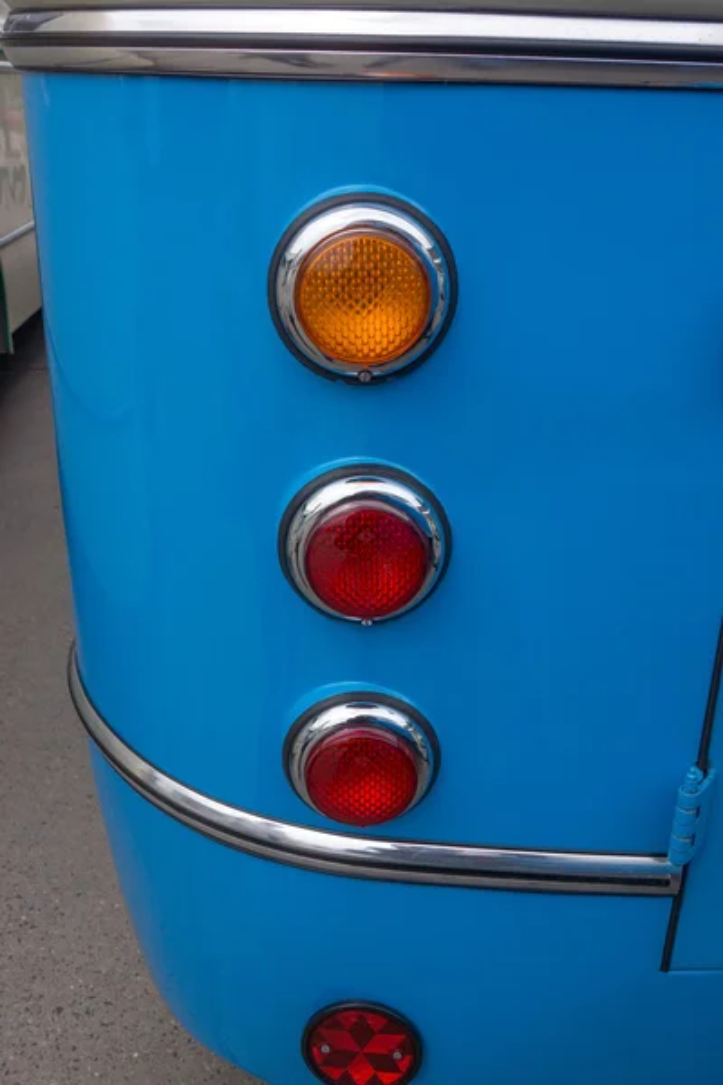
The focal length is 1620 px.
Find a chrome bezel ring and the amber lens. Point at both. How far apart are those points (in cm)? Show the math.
Chrome bezel ring: at (353, 223), depth ~ 111.8 cm
Amber lens: at (364, 297), depth ~ 113.1 cm
Gap across the image ~ 5.0 cm
Depth gap = 113.1 - 111.8 = 1.3 cm
Total distance = sqrt(gap across the image**2 + depth gap**2) = sqrt(5.0**2 + 1.3**2) = 5.2 cm
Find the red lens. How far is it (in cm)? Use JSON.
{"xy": [367, 561], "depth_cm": 120.2}
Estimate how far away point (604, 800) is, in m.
1.304
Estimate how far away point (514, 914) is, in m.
1.345
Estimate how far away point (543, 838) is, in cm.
132.6
